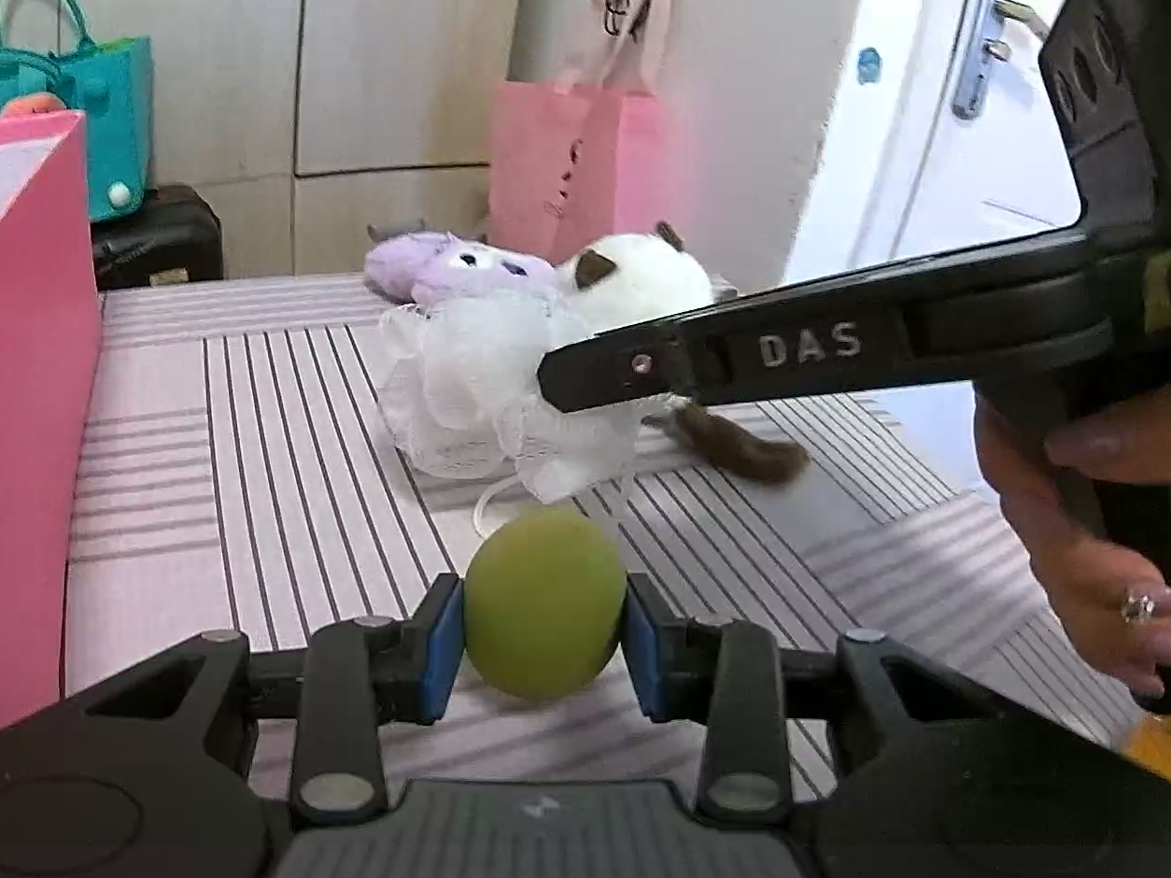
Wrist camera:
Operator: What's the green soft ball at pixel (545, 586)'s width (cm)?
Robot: Roughly 3.1cm.
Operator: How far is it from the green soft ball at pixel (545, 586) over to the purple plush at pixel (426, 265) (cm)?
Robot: Somewhere around 24.0cm.
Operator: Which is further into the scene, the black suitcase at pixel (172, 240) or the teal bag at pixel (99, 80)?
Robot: That's the black suitcase.
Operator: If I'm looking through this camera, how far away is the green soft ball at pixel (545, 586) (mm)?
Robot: The camera is 129mm from the green soft ball at pixel (545, 586).
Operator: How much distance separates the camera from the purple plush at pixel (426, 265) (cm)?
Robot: 33.5cm or so.
